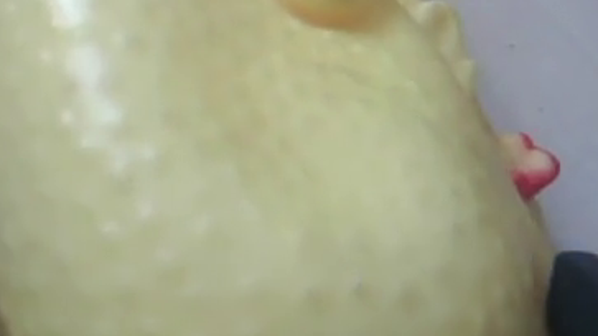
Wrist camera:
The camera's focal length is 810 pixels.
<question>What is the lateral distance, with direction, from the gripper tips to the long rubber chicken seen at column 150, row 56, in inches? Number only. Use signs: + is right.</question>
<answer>-0.5</answer>
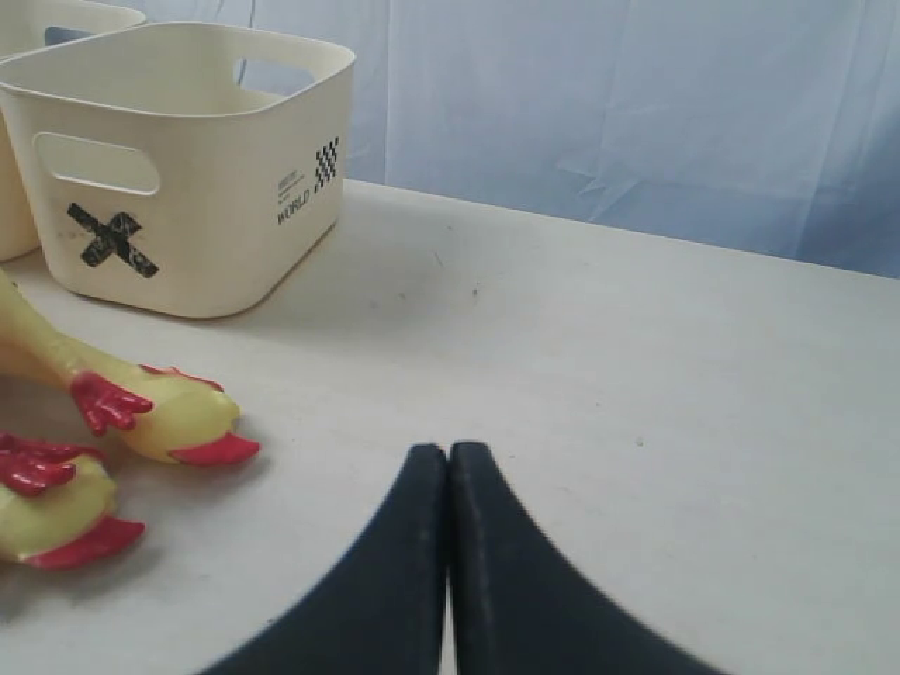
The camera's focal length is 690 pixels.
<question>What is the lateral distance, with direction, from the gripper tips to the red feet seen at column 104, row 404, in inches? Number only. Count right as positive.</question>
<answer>-5.9</answer>
